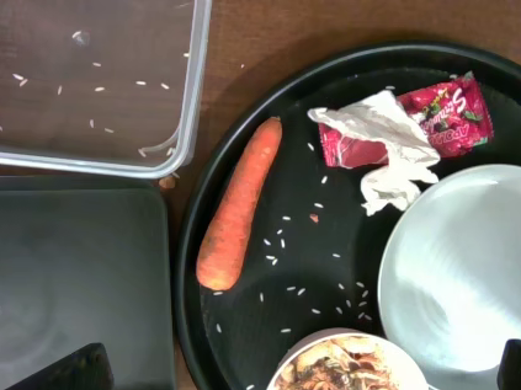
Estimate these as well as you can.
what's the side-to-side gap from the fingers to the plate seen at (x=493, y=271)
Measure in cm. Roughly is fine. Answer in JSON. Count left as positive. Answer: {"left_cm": -15}
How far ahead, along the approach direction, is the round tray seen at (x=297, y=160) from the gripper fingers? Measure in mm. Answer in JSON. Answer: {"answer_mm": 222}
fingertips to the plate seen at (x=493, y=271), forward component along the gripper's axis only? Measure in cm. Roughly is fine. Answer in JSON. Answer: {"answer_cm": 21}
